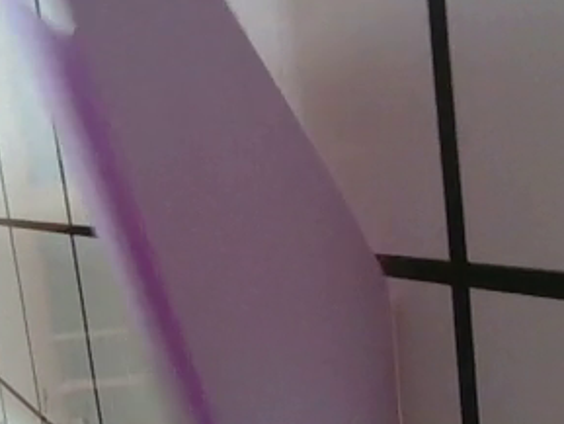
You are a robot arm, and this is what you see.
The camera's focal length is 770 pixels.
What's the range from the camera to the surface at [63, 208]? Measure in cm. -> approx. 29.3 centimeters
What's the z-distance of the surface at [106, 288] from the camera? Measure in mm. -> approx. 266 millimeters
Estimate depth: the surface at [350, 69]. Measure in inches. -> approx. 5.4 inches
